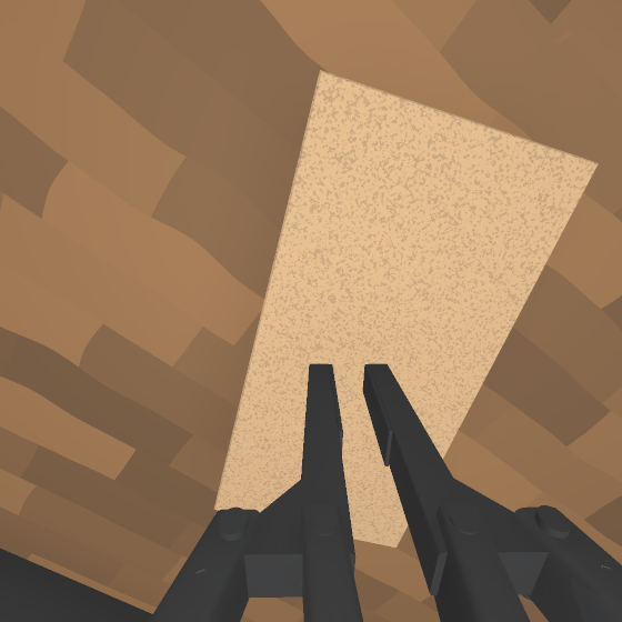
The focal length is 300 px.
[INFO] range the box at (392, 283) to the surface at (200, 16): 13 cm
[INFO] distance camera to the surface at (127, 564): 21 cm
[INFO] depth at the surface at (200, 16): 12 cm
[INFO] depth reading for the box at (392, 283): 12 cm
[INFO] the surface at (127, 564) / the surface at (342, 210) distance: 28 cm
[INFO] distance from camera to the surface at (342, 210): 11 cm
